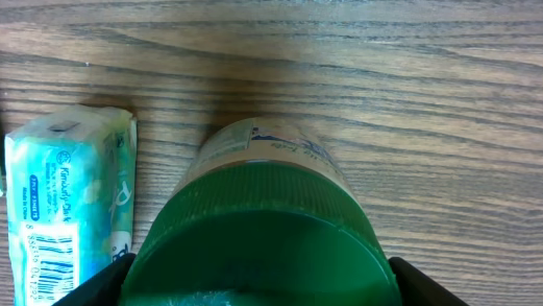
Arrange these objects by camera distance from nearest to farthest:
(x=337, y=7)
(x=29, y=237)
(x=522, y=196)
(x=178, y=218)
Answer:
(x=178, y=218) < (x=29, y=237) < (x=337, y=7) < (x=522, y=196)

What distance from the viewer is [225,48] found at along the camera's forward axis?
0.14 m

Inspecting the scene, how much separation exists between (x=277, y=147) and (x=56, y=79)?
10.4 centimetres

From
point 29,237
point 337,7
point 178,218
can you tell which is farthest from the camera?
point 337,7

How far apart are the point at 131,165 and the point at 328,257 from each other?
10.3 cm

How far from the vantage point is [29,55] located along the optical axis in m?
0.14

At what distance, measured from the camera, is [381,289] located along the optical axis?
0.07 metres

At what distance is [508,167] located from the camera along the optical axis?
0.513 ft

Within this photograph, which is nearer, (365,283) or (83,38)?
(365,283)

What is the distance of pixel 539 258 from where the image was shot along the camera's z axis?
0.17 m

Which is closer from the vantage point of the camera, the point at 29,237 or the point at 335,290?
the point at 335,290

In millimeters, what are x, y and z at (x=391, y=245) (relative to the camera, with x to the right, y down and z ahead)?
(60, 46, 168)

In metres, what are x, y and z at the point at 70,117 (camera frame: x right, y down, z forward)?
(-0.070, -0.012, 0.117)

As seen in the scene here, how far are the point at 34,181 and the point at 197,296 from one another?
65 mm

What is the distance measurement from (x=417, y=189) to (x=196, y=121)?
0.11 m

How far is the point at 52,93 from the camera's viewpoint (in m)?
0.14

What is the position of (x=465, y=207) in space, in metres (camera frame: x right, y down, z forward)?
(0.094, 0.026, 0.162)

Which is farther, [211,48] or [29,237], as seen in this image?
[211,48]

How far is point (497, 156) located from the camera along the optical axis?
0.507 ft

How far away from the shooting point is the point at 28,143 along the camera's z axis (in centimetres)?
9.9

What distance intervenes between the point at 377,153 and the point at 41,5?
0.503ft

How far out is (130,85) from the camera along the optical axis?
5.63 inches

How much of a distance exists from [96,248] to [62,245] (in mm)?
11
